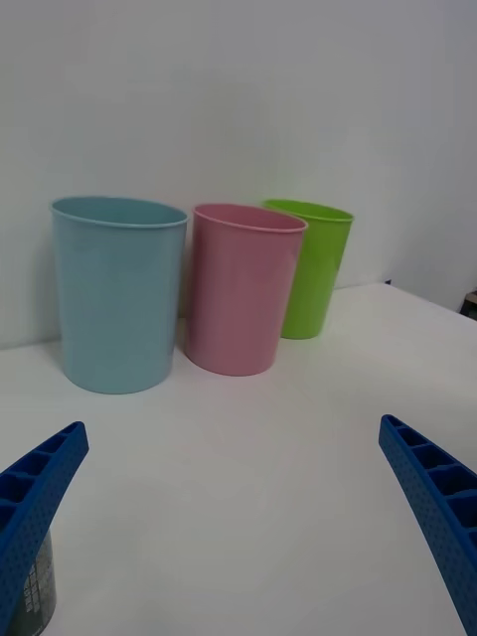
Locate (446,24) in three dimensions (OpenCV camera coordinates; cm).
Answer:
(42.9, -60.5, 79.2)

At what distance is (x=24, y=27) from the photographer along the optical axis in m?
0.43

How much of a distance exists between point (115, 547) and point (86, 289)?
261 millimetres

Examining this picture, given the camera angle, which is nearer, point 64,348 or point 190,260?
point 64,348

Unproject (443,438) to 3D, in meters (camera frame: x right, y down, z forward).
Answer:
(0.261, 0.150, 0.489)

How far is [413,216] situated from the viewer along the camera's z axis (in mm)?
1018

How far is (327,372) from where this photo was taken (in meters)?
0.62

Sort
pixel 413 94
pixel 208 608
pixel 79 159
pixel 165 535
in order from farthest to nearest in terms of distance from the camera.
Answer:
pixel 413 94, pixel 79 159, pixel 165 535, pixel 208 608

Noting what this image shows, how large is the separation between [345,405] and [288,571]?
10.30 inches

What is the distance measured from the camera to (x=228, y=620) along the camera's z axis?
279 mm

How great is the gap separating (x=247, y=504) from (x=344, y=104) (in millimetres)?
708

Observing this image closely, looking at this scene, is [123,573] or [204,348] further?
[204,348]

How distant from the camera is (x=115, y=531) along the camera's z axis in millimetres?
331

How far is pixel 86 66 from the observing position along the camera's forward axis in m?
0.47

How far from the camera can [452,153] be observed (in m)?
1.00

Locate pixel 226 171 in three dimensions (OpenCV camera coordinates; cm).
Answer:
(-1.8, -24.7, 64.7)

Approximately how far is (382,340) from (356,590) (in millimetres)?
513

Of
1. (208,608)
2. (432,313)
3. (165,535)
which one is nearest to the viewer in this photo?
(208,608)

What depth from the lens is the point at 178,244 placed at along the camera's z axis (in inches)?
18.30

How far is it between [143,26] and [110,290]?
0.35 metres

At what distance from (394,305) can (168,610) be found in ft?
2.69

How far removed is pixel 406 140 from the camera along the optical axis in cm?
87.5

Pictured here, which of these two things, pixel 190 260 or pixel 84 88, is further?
pixel 190 260
